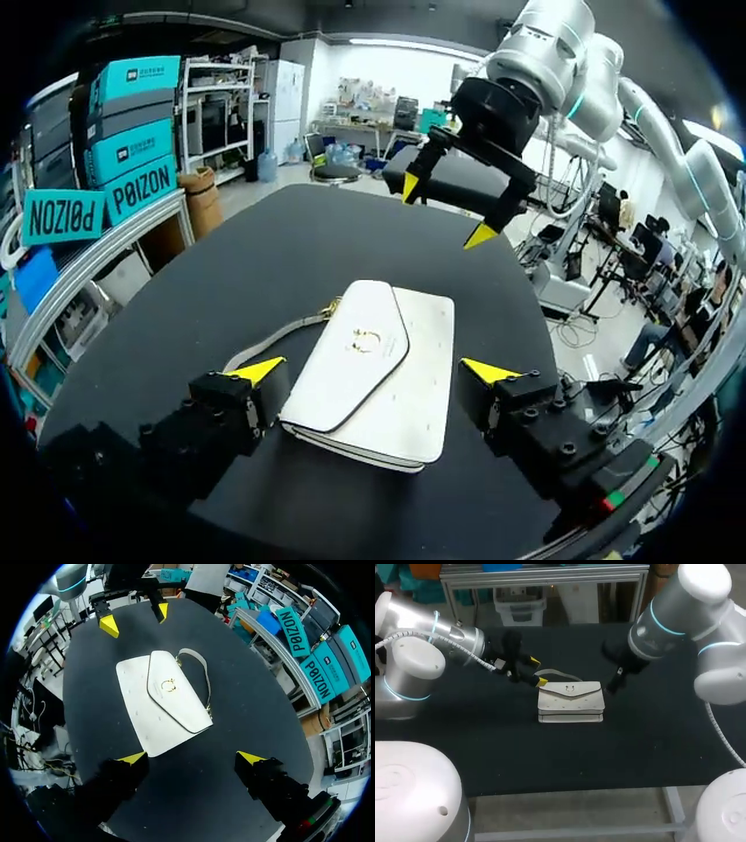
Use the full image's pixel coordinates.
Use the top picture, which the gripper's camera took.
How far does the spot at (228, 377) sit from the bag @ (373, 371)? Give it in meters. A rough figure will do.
0.15 m.
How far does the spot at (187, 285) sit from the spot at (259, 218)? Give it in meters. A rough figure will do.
0.26 m.
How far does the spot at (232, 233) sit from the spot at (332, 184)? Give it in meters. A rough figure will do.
1.20 m.
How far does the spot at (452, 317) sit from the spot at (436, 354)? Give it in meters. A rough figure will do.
0.06 m.
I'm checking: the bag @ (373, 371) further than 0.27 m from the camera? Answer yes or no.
No.
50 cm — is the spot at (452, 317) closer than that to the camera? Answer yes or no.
Yes.
